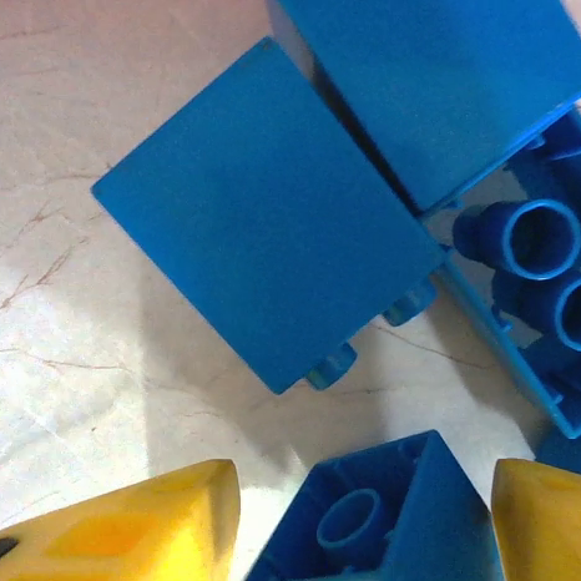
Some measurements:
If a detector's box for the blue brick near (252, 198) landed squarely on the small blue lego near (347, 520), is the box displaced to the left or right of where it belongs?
right
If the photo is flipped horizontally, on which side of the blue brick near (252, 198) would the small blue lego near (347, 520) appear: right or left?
left
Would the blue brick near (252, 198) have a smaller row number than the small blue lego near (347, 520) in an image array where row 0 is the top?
yes
